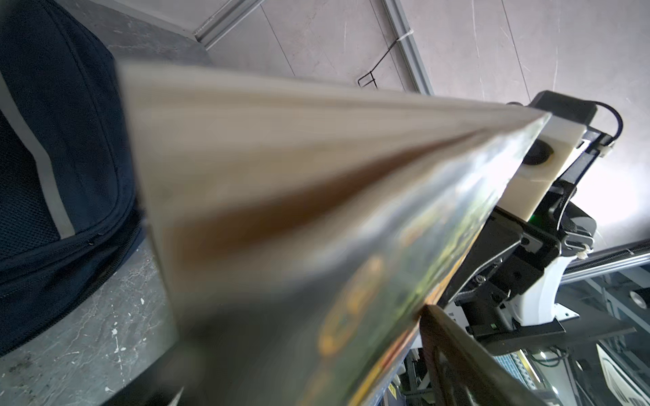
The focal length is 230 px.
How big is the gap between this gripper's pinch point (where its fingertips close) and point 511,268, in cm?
17.4

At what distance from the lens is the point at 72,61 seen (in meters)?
0.228

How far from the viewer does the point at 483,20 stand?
53.9 centimetres

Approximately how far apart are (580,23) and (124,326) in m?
0.978

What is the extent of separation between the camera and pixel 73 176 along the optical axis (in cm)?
20.0

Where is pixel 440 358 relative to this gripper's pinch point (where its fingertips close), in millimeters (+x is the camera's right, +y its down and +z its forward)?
(47, 10, -4)

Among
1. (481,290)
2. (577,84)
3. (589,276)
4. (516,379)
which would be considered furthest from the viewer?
(589,276)

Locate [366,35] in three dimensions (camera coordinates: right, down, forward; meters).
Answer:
(0.113, -0.396, 0.597)

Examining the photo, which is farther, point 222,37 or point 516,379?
point 222,37

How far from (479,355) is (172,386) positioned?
9.1 cm

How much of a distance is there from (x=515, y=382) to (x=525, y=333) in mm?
453

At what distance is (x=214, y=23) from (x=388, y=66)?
0.488 meters

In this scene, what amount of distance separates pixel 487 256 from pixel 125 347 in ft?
1.177

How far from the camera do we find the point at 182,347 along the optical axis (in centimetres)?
6.8

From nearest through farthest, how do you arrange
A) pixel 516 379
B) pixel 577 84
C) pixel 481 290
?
pixel 516 379 → pixel 481 290 → pixel 577 84

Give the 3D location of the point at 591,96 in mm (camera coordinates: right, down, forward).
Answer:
(642, -224, 542)

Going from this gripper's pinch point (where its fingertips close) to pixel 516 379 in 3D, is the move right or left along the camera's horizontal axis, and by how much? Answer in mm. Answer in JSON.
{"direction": "right", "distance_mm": 54}

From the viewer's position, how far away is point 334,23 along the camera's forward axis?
0.604 meters

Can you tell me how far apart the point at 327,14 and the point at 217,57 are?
1.137 feet

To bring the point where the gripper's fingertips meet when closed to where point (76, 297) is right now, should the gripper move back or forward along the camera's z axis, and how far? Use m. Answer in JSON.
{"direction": "forward", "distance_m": 0.103}

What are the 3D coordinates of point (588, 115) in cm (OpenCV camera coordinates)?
(13.9, -4.0, 11.9)

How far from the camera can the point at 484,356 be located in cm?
7.0

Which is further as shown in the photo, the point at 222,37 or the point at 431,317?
the point at 222,37

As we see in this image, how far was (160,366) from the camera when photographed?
0.068 m

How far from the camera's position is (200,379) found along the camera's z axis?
6.4cm

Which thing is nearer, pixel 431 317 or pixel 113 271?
pixel 431 317

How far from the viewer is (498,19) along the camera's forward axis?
20.98 inches
